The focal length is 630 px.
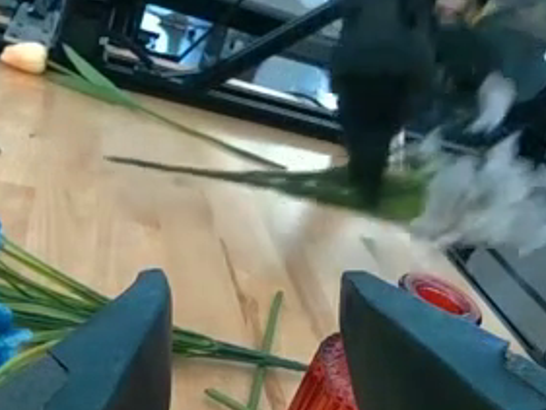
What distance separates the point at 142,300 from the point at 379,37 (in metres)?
0.334

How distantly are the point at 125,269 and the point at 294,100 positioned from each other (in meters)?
0.511

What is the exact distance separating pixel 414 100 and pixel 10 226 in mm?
274

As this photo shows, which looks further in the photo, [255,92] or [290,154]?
[255,92]

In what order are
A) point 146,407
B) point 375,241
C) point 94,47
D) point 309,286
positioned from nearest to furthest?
point 146,407 < point 309,286 < point 375,241 < point 94,47

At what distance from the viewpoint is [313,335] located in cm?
42.9

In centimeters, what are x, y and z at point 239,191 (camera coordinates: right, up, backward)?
(-3.2, 1.3, -58.7)

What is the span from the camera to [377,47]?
0.390 meters

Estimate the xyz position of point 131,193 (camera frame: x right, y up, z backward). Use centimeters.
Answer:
(-11.7, 1.0, -50.9)

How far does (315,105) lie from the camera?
879mm

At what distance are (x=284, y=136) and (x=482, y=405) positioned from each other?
725mm

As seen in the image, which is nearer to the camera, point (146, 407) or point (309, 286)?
point (146, 407)

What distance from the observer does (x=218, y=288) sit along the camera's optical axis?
436 millimetres

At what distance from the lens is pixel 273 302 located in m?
0.447

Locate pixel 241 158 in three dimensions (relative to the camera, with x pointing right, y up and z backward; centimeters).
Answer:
(-3.4, 4.9, -66.5)

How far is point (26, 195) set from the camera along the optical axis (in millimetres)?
446

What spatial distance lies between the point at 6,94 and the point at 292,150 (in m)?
0.326

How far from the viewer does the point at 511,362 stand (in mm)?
75

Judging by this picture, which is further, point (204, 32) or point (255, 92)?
point (204, 32)

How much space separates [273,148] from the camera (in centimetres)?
72.5

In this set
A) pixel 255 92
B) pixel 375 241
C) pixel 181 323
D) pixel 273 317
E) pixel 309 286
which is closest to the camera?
pixel 181 323

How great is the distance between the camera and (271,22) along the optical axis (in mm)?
1306

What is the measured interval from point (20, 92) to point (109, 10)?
15.6cm
